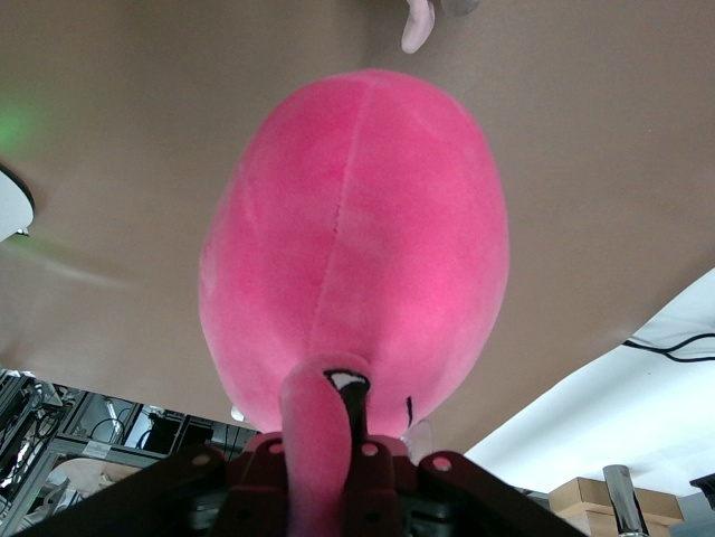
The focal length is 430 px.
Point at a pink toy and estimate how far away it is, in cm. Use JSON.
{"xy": [355, 254], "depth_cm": 14.2}
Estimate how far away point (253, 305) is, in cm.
14.4
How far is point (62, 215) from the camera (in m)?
0.64
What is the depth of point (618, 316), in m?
0.67
